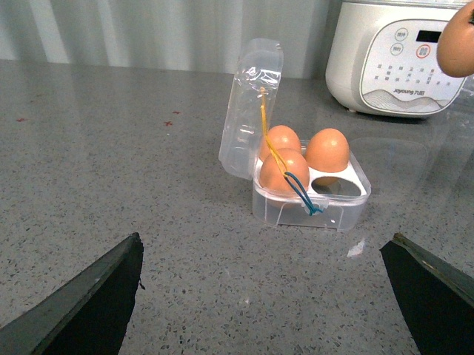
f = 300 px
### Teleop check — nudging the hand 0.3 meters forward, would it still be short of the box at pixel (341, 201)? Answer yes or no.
no

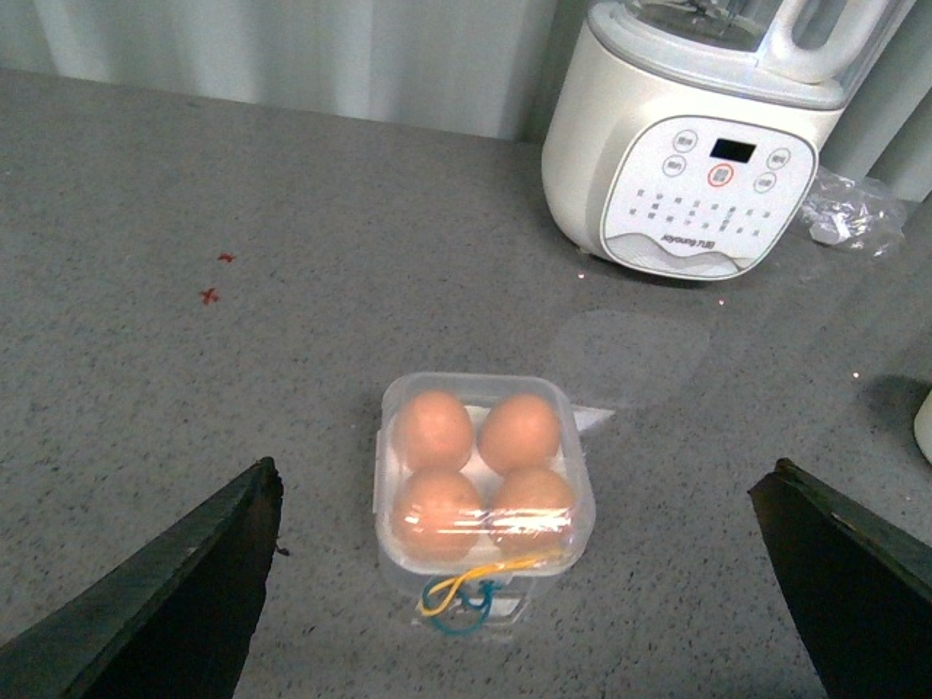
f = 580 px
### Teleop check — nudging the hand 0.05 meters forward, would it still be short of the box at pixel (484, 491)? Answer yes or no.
yes

